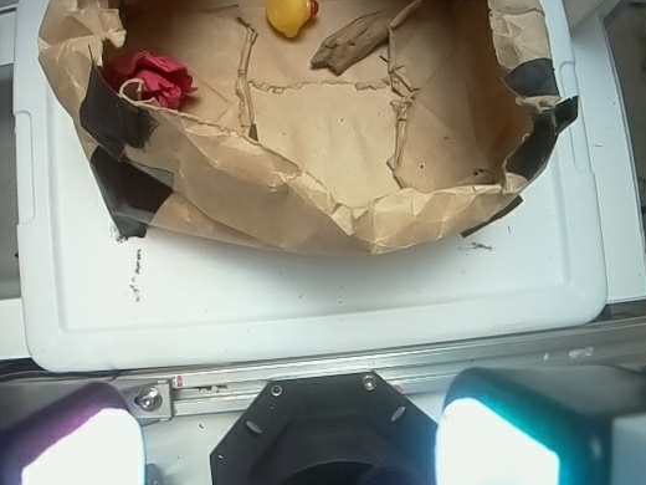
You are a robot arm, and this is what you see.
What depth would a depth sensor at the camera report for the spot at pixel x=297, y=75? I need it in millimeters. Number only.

295

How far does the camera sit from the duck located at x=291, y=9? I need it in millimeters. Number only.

278

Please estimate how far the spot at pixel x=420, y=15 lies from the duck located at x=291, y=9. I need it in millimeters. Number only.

95

